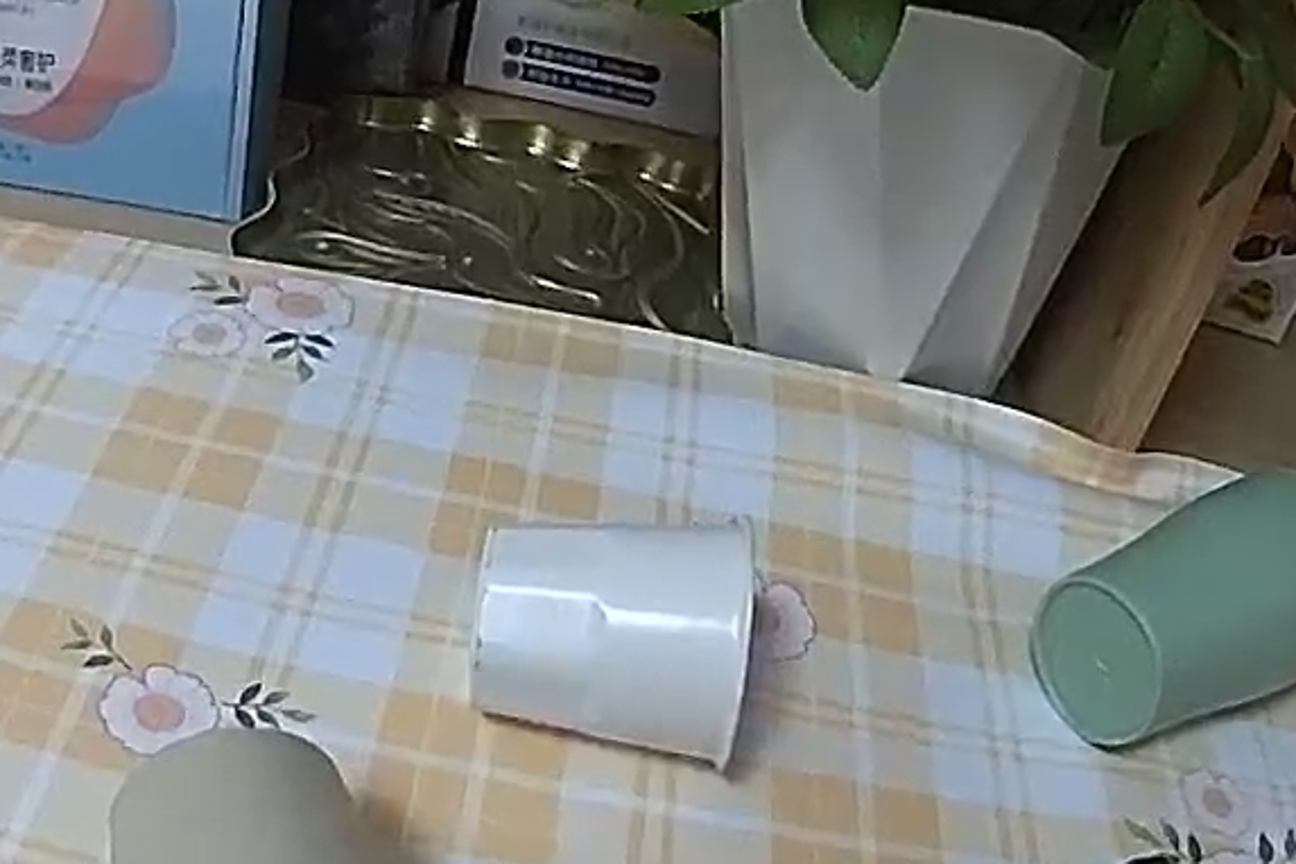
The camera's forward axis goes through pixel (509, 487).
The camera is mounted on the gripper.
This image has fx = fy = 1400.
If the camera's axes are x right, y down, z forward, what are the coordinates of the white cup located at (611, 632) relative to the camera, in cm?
(2.5, 3.7, 32.9)
